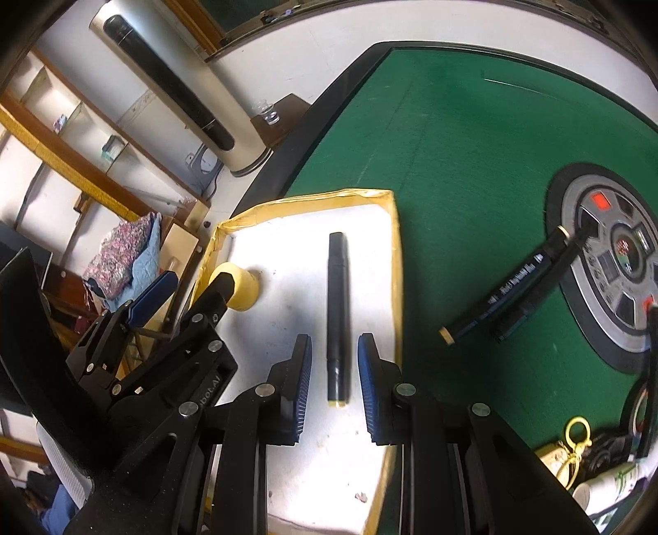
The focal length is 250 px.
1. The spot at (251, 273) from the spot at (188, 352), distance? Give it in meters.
Approximately 0.125m.
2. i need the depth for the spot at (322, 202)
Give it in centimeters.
Estimated at 20.4cm.
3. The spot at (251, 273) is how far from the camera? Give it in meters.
About 0.224m from the camera.
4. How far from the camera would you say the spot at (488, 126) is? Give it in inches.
I'd estimate 8.5in.
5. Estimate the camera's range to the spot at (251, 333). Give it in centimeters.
The spot at (251, 333) sits about 20.4cm away.
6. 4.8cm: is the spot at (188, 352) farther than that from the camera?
yep
